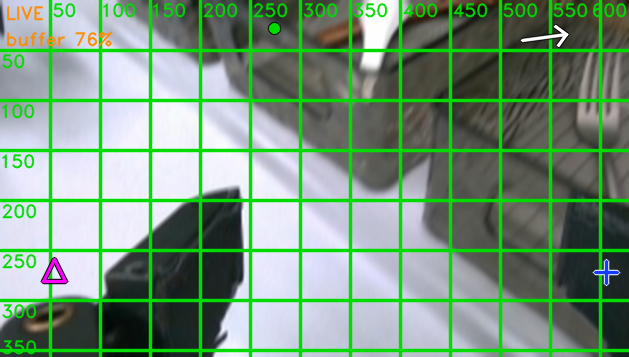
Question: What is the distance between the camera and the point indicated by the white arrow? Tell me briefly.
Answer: It's about 22.0cm away.

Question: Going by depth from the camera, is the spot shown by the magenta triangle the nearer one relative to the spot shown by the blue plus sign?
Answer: no

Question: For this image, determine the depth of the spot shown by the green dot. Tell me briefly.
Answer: 21.3cm, roughly.

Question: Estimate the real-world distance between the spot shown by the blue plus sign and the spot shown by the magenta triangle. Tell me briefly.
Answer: roughly 23.4cm

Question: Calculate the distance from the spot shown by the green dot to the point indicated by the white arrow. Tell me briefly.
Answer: The distance is about 15.3cm.

